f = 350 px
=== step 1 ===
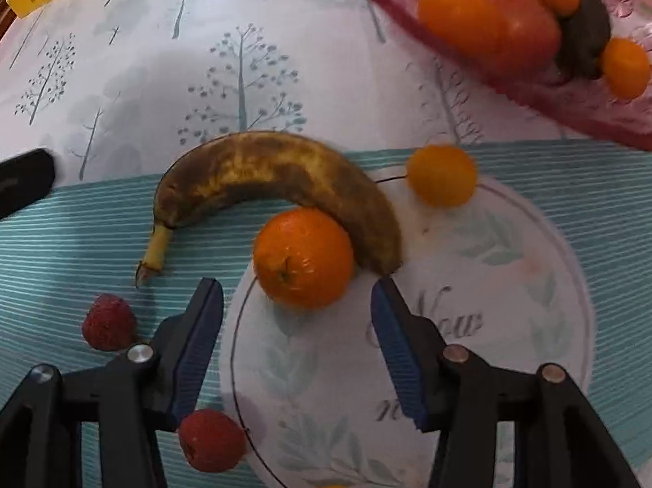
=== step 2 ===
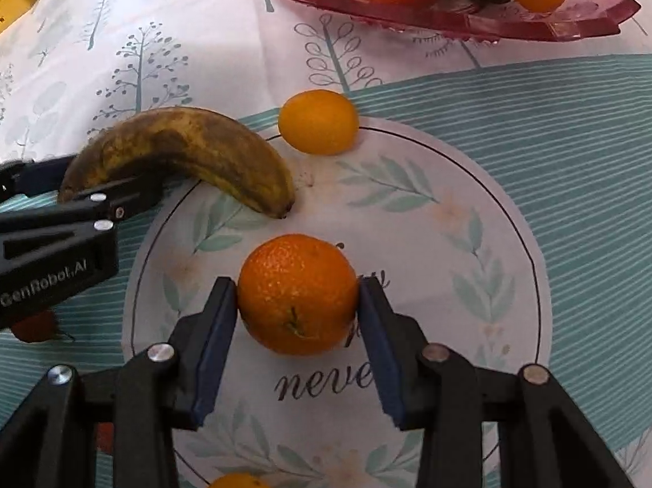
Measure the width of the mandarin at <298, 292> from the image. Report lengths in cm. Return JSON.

{"estimate_cm": 3.9}

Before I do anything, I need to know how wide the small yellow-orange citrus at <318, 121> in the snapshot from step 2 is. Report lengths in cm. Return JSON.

{"estimate_cm": 3.7}

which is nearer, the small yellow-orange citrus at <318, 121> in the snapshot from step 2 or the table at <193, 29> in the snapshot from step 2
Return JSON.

{"estimate": "small yellow-orange citrus"}

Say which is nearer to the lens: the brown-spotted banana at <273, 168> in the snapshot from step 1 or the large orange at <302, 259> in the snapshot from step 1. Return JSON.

{"estimate": "large orange"}

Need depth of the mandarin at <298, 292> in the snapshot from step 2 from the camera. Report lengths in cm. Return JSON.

{"estimate_cm": 9.9}

